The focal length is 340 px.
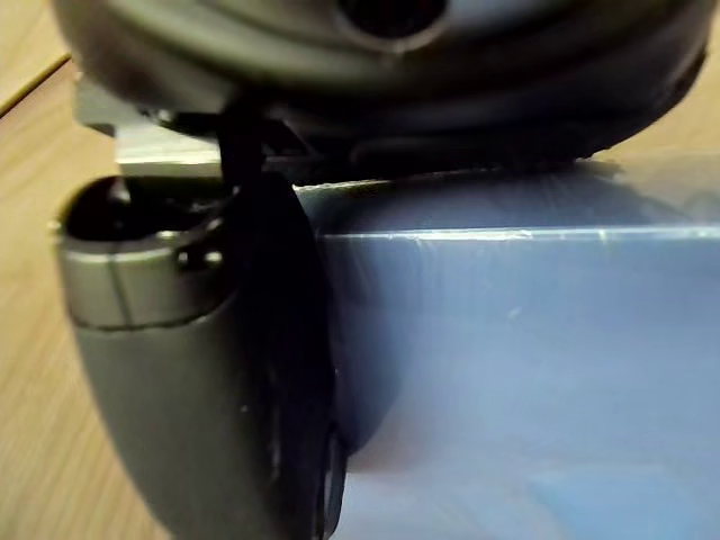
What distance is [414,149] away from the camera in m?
0.064

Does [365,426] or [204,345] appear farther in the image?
[365,426]

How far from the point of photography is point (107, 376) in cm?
5.2

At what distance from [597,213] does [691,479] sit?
7.8 cm

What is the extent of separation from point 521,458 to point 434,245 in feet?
0.211

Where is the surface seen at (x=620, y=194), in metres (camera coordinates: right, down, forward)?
(0.056, -0.018, 0.076)

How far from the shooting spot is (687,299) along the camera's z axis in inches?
2.72

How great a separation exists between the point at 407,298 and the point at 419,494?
6.4 cm

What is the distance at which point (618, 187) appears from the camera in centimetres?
7.8

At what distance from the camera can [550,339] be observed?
7.5 cm

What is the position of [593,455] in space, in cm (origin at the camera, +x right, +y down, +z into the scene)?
(5.9, 4.6, 8.8)

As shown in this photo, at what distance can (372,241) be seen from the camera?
0.073 meters

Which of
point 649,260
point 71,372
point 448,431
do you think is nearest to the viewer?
point 649,260

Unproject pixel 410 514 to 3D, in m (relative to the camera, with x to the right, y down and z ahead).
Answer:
(0.013, 0.072, 0.103)

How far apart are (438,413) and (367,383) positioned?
2.0 centimetres

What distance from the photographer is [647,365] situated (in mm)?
75

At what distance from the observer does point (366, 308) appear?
79 millimetres

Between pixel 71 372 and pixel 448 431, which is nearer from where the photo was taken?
pixel 448 431

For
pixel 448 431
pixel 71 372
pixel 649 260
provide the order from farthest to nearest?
pixel 71 372, pixel 448 431, pixel 649 260

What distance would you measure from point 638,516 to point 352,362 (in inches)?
3.56

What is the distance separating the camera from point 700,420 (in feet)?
0.260

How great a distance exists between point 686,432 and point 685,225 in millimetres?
53

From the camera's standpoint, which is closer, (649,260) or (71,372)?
(649,260)
